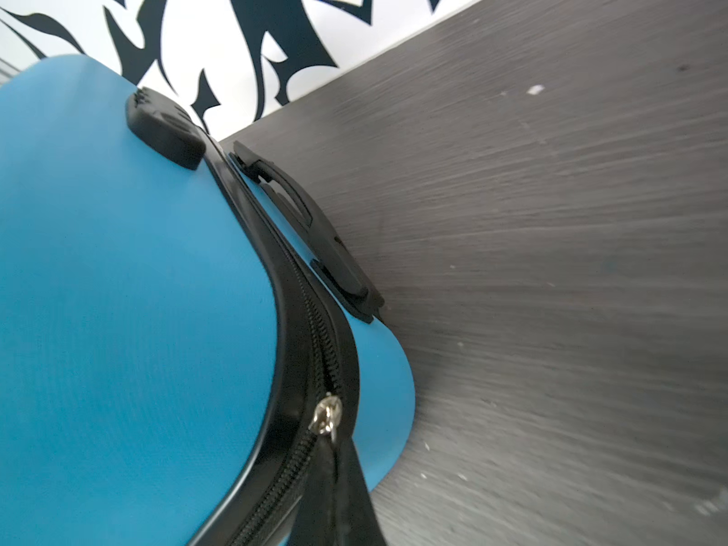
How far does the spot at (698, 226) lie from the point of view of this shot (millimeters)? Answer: 149 millimeters
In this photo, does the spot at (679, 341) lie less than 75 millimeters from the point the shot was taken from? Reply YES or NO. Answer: NO
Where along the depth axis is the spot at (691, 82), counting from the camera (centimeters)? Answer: 16.9 centimeters
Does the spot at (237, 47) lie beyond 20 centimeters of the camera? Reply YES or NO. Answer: YES
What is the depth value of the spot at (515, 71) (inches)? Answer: 9.0 inches
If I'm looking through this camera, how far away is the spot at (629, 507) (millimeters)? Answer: 131 millimeters
